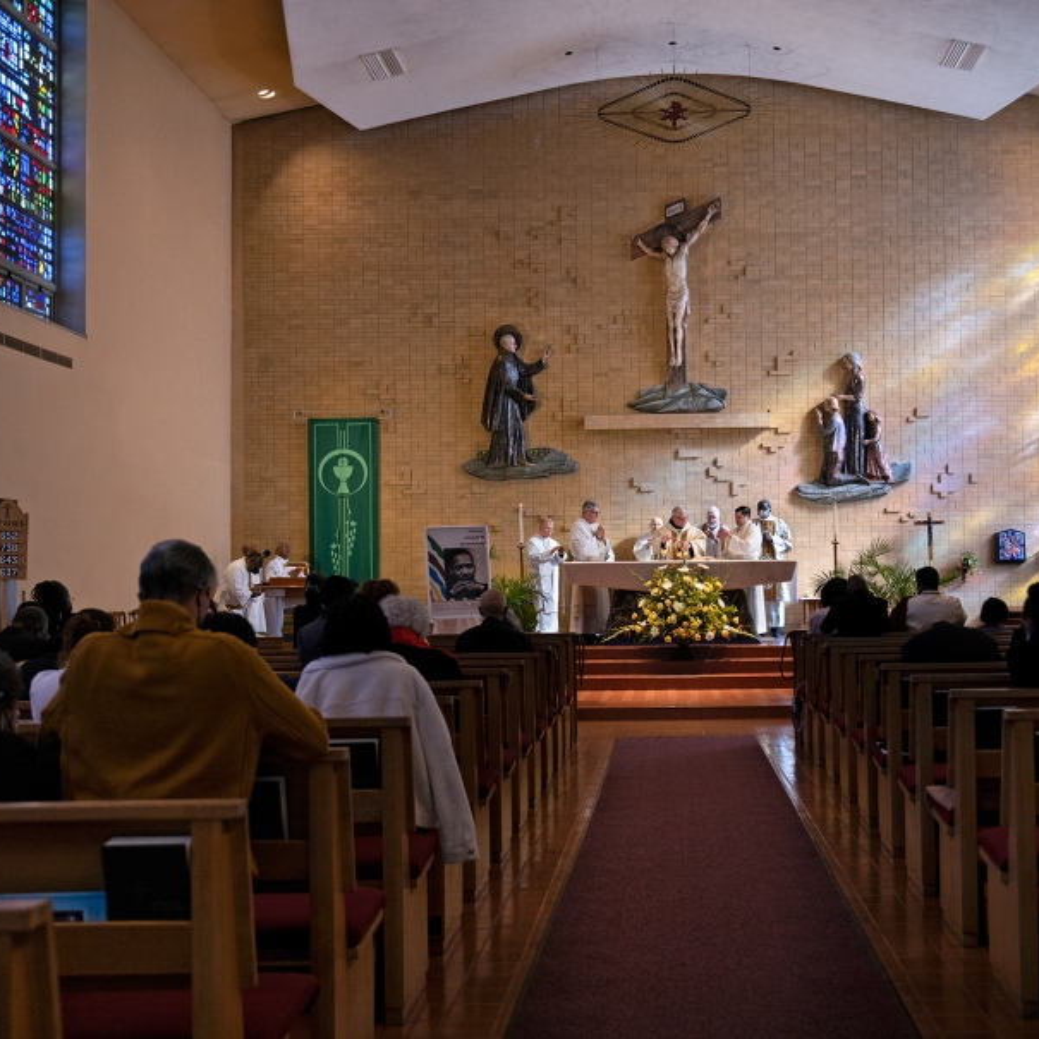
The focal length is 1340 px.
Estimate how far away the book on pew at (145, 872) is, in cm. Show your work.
Edge pixels: (103, 877), (190, 877)
Actual size: about 13.2 cm
Size in pixels = 190 - 103 = 87 px
Depth = focal length * actual size / size in pixels = 1340 * 13.2 / 87 = 203.3 cm
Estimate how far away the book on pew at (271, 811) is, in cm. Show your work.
Edge pixels: (266, 775), (270, 840)
Actual size: about 13.3 cm
Size in pixels = sqrt((270 - 266)^2 + (840 - 775)^2) = 65 px
Depth = focal length * actual size / size in pixels = 1340 * 13.3 / 65 = 274.2 cm
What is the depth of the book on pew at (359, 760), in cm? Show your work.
Edge pixels: (330, 744), (378, 744)
Actual size: about 12.3 cm
Size in pixels = 378 - 330 = 48 px
Depth = focal length * actual size / size in pixels = 1340 * 12.3 / 48 = 343.4 cm
